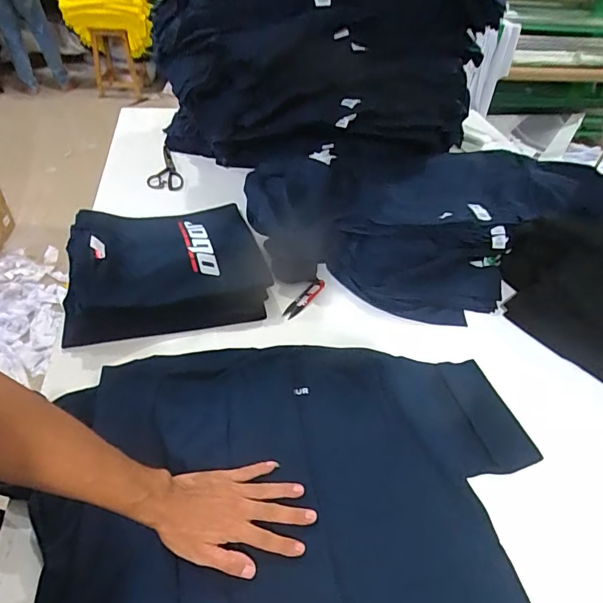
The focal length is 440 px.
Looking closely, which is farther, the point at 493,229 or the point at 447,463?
the point at 493,229

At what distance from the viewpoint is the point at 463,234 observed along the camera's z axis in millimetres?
905

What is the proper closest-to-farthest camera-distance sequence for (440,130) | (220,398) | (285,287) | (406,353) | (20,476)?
(20,476)
(220,398)
(406,353)
(285,287)
(440,130)

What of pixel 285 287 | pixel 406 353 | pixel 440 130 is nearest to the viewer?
pixel 406 353

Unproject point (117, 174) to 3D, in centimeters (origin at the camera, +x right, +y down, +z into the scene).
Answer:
(-63.9, -44.0, 154.2)

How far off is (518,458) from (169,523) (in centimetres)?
47.6

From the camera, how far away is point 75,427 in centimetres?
44.0

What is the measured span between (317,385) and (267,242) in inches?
14.32

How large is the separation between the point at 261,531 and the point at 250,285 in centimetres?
44.1

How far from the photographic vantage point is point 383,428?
0.650 m

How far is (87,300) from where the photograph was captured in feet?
2.494

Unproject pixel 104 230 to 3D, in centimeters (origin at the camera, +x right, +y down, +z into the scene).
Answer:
(-38.1, -13.7, 85.6)

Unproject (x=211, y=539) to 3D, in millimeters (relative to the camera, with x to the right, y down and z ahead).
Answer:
(-102, 269, 501)

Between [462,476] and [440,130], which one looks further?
[440,130]

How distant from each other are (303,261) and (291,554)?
0.558 m

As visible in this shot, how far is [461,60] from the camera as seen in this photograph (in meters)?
1.047

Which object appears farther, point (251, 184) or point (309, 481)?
point (251, 184)

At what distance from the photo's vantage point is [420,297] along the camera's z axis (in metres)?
0.851

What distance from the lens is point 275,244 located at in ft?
3.062

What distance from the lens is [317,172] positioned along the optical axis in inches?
37.82

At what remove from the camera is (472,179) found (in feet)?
3.553

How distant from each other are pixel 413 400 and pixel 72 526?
48.7cm

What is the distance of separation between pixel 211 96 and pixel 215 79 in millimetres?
55
